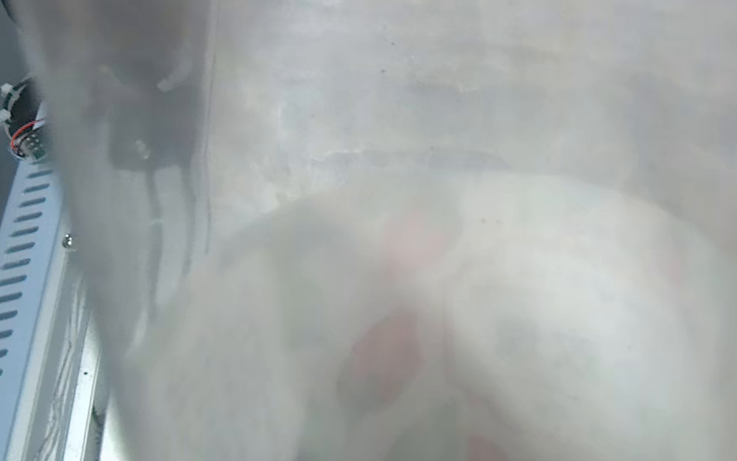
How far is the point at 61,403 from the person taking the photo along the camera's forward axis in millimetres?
360

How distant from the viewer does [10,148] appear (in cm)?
46.3

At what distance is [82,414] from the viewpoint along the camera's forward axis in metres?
0.355

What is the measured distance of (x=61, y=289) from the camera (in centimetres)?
39.6

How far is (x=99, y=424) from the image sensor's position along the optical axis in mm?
350
